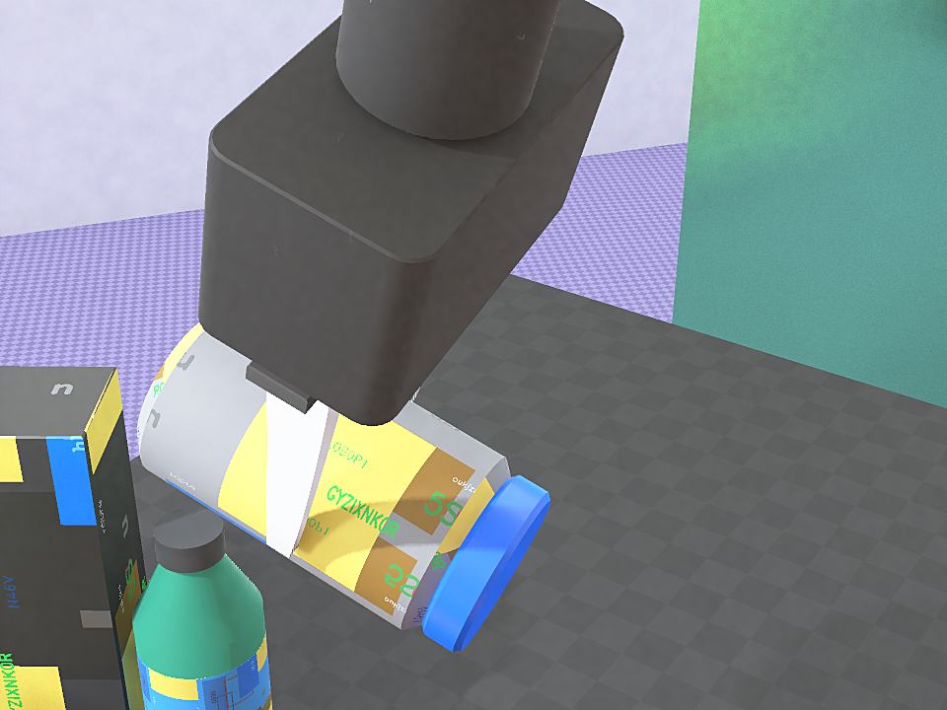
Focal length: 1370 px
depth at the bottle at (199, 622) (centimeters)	58.9
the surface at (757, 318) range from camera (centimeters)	169.5
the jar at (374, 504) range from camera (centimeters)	42.4
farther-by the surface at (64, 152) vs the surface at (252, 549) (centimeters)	228.1
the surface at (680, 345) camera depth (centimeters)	104.7
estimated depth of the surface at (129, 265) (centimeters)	300.8
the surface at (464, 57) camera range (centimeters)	28.8
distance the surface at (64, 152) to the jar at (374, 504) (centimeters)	286.9
